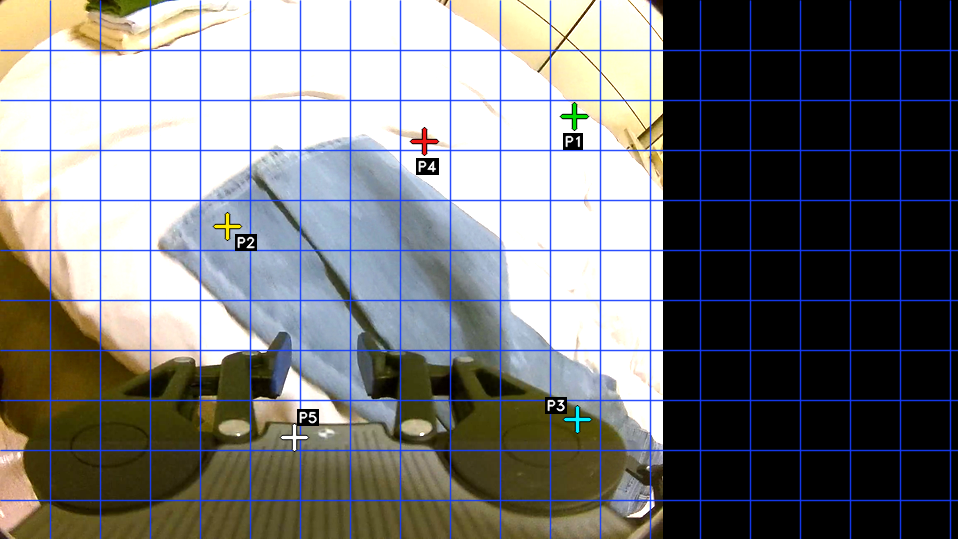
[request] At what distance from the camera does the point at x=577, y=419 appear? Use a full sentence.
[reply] From the lens, the point at x=577, y=419 is about 0.052 metres away.
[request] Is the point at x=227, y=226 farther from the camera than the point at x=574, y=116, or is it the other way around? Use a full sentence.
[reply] Depth comparison of the point at x=227, y=226 and the point at x=574, y=116: the farther is the point at x=574, y=116.
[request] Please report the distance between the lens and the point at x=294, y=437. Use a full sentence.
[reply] From the lens, the point at x=294, y=437 is about 0.062 metres away.
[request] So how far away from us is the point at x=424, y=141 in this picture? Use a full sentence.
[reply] The depth of the point at x=424, y=141 is 0.461 metres.
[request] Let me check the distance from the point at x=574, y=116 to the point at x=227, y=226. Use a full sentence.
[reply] The direct distance between the point at x=574, y=116 and the point at x=227, y=226 works out to 1.249 metres.
